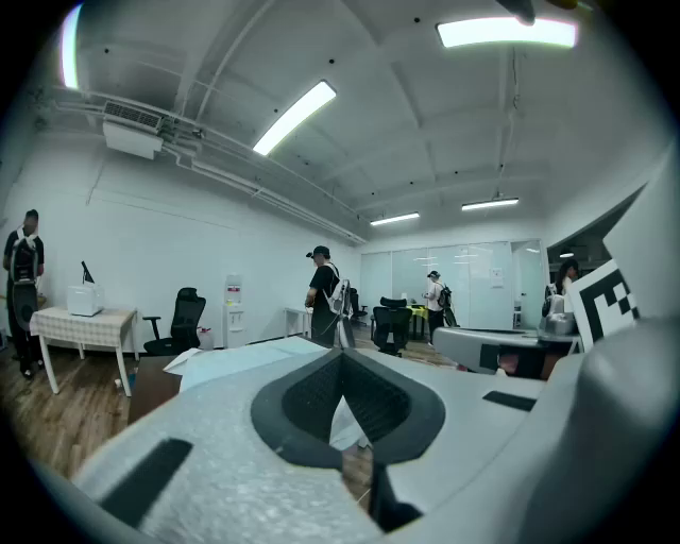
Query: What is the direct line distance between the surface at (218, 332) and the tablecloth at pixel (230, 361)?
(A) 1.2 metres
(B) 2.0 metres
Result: B
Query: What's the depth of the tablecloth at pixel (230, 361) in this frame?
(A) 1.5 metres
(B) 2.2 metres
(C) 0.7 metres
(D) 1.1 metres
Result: C
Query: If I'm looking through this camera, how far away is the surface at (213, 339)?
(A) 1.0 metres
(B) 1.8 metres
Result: B
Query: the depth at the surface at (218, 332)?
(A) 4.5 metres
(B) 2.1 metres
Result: B
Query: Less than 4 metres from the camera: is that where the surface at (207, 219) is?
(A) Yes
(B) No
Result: A
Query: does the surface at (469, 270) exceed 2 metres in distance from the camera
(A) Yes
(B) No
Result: A
